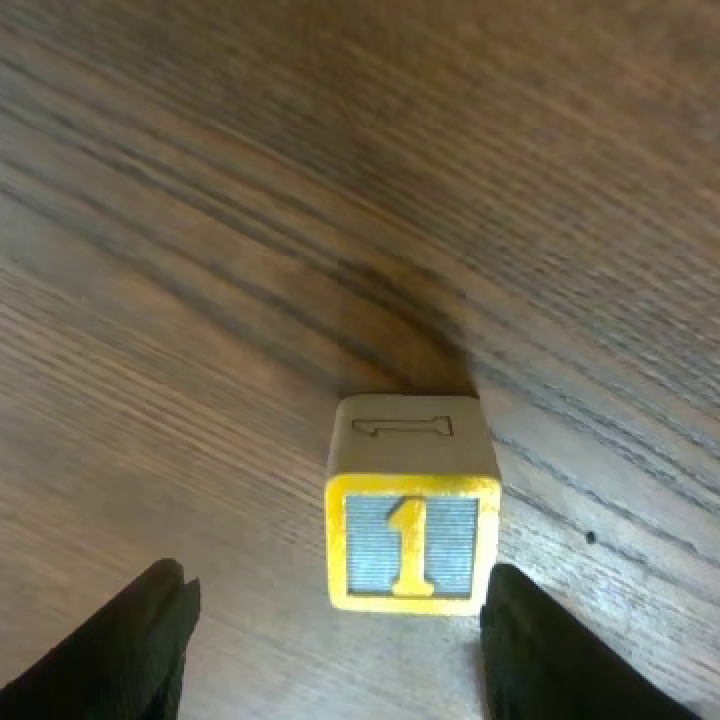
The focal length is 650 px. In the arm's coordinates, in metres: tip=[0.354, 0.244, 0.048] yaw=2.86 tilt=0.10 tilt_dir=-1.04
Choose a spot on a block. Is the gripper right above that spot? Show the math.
Block: at (415, 489)
Spot straight below the gripper: (341, 510)
Error right in the image ~ 0.013 m
Error up in the image ~ 0.006 m
Image right, in the arm's axes = (cos(yaw), sin(yaw)) = (cos(2.86), sin(2.86)) = (-0.961, 0.278)
Image up, in the arm's axes = (-sin(yaw), cos(yaw)) = (-0.278, -0.961)
Move = error right * image right + error up * image up = 0.013 * (-0.961, 0.278) + 0.006 * (-0.278, -0.961) = (-0.014, -0.002) m
Target = tip + move = (0.354, 0.244) + (-0.014, -0.002) = (0.340, 0.242) m
Length of the move = sqrt((-0.014)**2 + (-0.002)**2) = 0.014 m
Lined up (within 0.02 m)? 0.014 < 0.02, so yes
